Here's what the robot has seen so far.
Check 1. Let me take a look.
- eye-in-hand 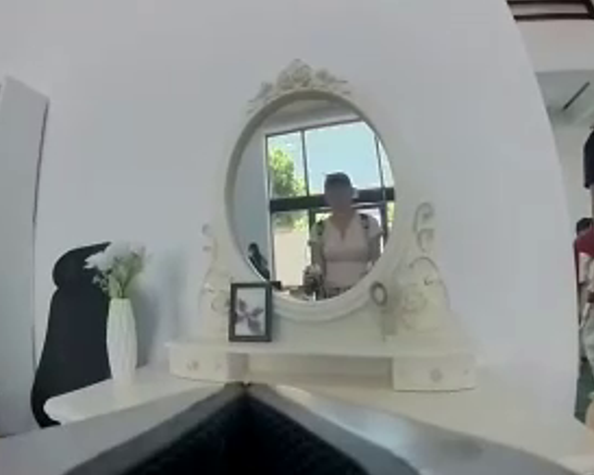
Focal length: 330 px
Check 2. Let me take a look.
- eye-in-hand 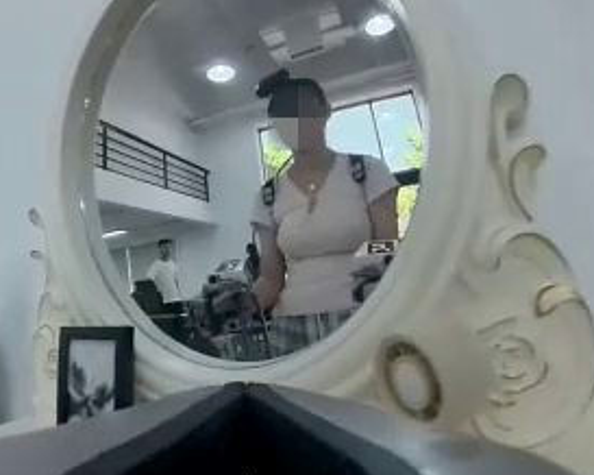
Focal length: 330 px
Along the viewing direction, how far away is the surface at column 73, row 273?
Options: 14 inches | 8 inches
14 inches

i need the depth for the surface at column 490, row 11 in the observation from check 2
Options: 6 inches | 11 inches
11 inches

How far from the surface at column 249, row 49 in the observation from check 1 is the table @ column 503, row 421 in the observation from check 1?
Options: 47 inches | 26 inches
47 inches

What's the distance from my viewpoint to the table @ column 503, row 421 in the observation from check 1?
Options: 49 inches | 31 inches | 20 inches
20 inches

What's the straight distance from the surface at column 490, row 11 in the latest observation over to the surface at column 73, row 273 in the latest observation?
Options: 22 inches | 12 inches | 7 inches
22 inches

